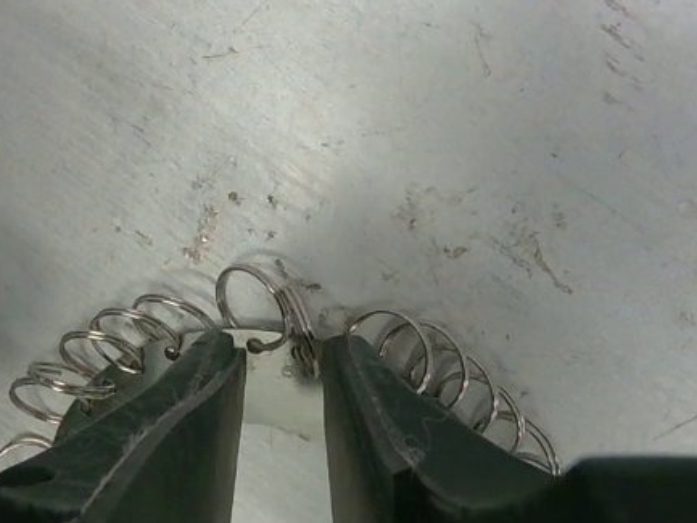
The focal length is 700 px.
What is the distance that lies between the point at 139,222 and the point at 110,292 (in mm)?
22

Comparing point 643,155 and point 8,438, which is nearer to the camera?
point 643,155

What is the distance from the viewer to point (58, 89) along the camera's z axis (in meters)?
0.163

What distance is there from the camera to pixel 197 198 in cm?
16.6

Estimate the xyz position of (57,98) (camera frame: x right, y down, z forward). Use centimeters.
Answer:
(-7.1, -3.9, 16.4)

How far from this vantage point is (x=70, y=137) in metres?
0.167

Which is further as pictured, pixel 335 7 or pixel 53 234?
pixel 53 234

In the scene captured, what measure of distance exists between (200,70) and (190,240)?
41mm

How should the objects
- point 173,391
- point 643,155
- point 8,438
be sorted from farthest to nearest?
point 8,438
point 643,155
point 173,391

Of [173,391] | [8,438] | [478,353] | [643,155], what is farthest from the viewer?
[8,438]

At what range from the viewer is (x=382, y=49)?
0.485 ft

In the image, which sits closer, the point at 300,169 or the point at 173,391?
the point at 173,391

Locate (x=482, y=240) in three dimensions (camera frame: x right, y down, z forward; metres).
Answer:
(0.029, -0.005, 0.158)

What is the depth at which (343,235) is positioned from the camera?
16.3cm

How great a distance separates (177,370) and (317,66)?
7.5 cm

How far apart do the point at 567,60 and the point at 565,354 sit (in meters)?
0.065

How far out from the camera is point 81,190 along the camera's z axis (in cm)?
17.1

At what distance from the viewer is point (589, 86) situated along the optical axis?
0.144 m

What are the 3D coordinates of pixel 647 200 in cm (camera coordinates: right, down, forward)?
(6.2, -1.3, 14.9)

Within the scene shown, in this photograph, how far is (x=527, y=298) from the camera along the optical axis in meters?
0.161

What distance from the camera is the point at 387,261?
0.536 feet

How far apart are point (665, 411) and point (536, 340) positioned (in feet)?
0.108

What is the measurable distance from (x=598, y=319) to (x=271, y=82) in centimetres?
9.0
